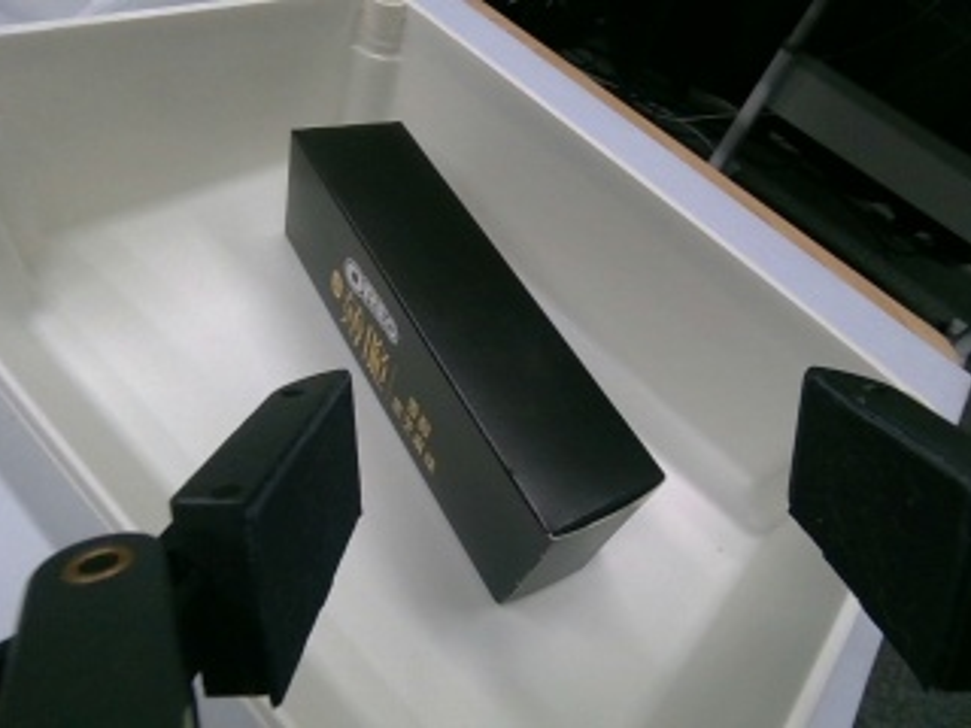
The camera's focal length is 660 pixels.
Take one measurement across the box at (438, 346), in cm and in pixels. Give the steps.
Physical size ~ 6.9 cm
Opposite edges: (373, 386), (529, 293)
Size in the image = sqrt((529 - 373)**2 + (386 - 293)**2) = 182 px
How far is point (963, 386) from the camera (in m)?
0.394
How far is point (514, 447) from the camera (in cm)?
19.5
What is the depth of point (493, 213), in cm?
31.7
